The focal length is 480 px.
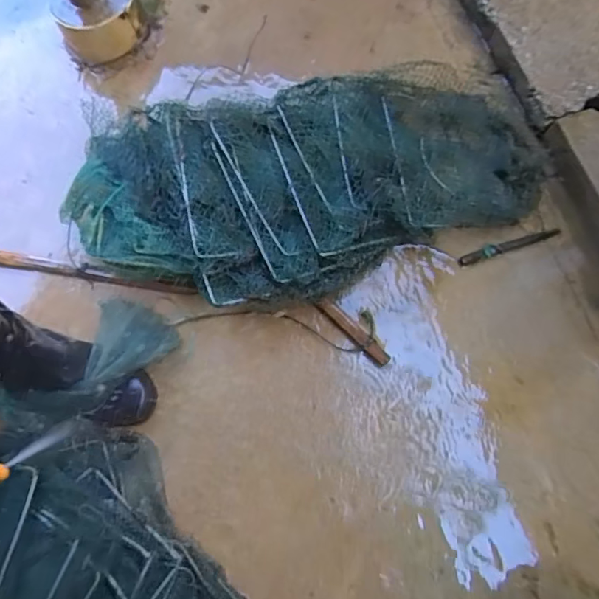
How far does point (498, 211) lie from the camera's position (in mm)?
794

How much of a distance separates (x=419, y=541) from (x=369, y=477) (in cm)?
10.7

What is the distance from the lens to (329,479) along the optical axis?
0.71m

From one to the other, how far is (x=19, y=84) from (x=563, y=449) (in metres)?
1.10

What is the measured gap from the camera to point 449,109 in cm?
87.8

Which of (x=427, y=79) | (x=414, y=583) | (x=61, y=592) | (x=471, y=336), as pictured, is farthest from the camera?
(x=427, y=79)

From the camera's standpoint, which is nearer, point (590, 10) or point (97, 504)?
point (97, 504)

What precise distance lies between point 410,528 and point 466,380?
0.23 m

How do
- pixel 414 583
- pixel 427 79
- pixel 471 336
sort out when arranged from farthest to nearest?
pixel 427 79 > pixel 471 336 > pixel 414 583

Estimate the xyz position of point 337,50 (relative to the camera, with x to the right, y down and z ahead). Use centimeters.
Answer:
(7.3, -47.7, 92.8)

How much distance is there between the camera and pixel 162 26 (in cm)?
94.3

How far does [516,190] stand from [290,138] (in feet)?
1.27

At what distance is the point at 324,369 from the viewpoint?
756 mm

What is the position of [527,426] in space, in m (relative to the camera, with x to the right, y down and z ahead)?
(0.338, 0.187, 0.717)

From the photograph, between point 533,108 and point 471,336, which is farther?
point 533,108

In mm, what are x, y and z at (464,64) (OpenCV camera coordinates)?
(314, -448, 923)

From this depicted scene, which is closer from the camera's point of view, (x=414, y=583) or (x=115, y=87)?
(x=414, y=583)

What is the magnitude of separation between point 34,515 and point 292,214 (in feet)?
1.80

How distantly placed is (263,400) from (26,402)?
1.093ft

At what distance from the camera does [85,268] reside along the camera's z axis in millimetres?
780

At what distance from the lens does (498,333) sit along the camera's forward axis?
76.6 centimetres

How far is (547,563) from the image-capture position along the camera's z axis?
2.190ft

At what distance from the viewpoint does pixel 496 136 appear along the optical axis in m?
0.86
